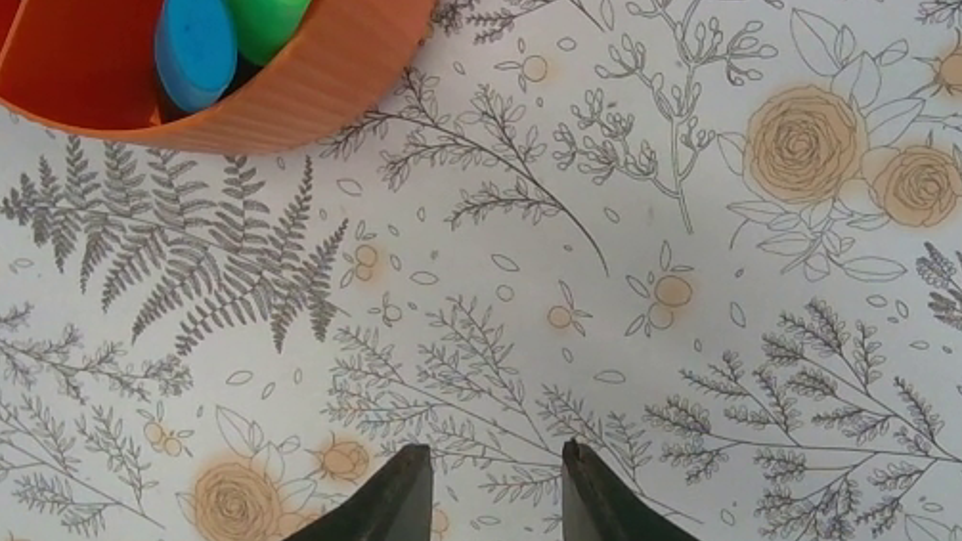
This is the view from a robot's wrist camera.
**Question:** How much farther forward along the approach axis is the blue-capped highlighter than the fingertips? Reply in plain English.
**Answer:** 83 mm in the pointing direction.

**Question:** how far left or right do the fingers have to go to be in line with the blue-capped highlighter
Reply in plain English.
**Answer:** Probably 68 mm left.

